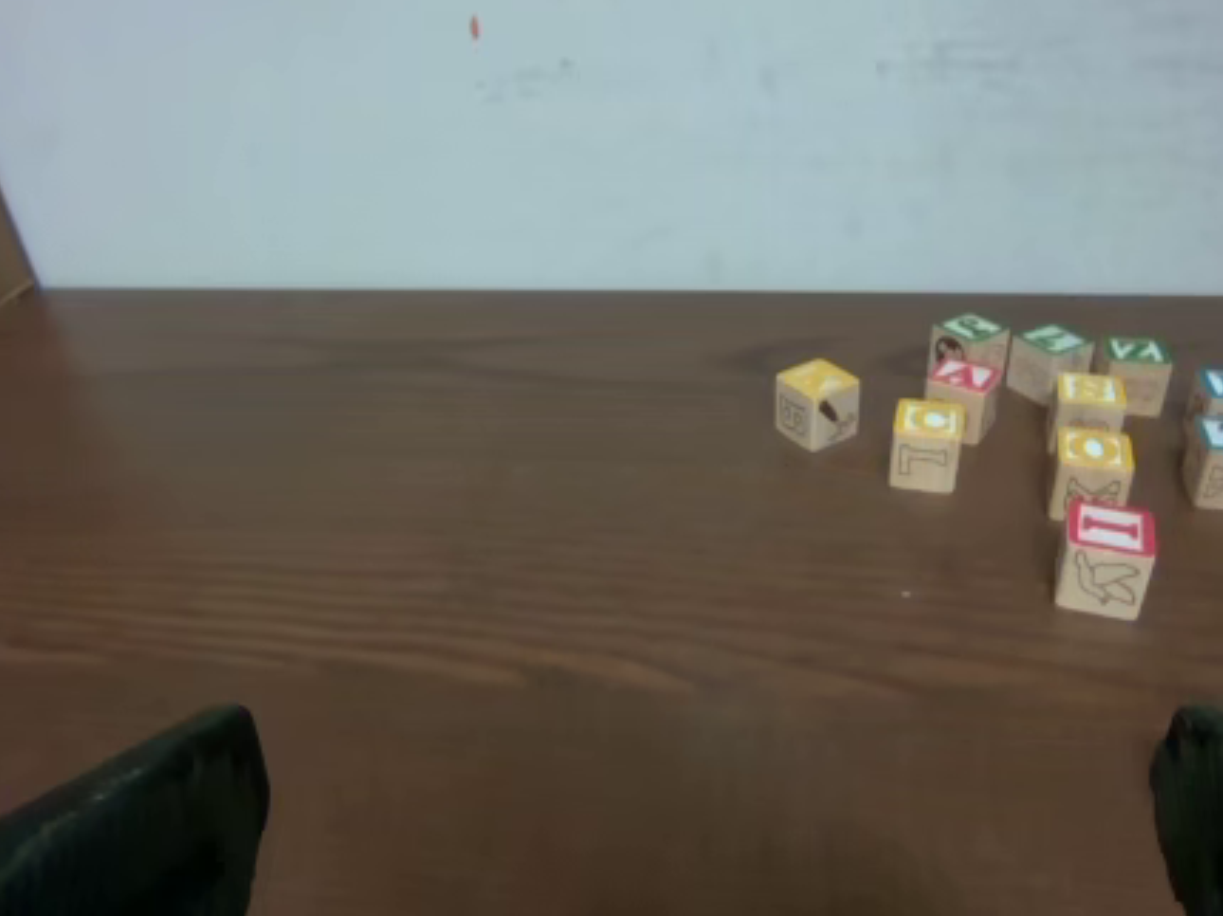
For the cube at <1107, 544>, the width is 3.0 centimetres.
